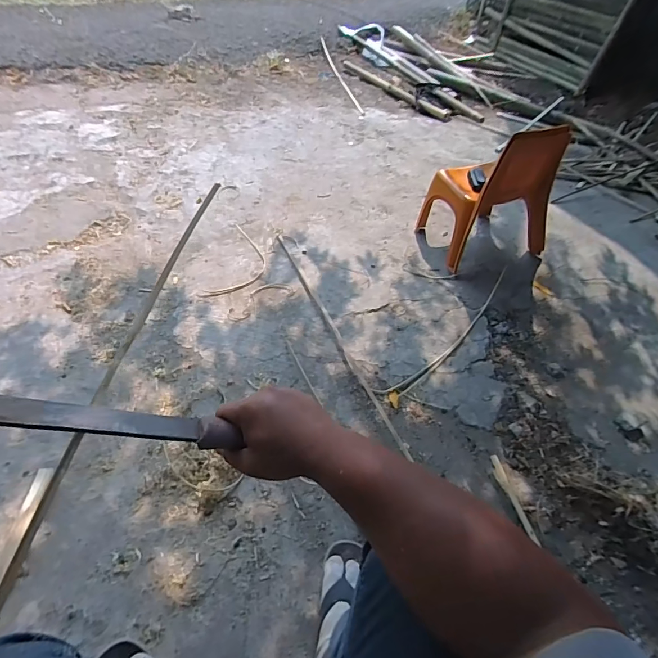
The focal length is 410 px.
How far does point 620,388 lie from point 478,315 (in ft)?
1.54

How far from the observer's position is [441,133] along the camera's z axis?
8.292 feet

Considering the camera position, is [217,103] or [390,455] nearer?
[390,455]

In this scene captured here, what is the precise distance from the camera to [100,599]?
0.71 meters

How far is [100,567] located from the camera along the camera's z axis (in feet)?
2.44

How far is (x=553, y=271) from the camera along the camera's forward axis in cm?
152.5

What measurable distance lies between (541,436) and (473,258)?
74.9 cm

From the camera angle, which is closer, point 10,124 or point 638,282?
point 638,282

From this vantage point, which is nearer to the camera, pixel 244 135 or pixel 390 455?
pixel 390 455

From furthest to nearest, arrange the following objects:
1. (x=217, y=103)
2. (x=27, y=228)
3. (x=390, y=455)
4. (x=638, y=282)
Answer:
(x=217, y=103) → (x=638, y=282) → (x=27, y=228) → (x=390, y=455)

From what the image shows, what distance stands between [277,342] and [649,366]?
1.20m

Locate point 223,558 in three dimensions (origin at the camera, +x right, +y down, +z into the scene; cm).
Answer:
(-19.6, 42.8, 77.0)

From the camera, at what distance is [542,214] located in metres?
1.51

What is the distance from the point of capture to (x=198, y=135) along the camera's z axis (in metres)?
2.14

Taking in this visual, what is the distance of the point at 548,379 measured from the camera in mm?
1182

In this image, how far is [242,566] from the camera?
0.77 m

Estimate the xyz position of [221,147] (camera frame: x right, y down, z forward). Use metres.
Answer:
(-0.526, -0.890, 2.028)

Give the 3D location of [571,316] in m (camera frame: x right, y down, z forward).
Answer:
(0.810, -0.040, 1.379)

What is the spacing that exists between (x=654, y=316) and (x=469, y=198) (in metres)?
0.83

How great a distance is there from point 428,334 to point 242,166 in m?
1.23

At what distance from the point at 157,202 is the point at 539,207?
1428 millimetres

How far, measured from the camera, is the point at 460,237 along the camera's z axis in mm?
1393

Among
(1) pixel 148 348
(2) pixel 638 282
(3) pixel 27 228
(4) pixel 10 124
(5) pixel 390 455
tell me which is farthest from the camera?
(4) pixel 10 124
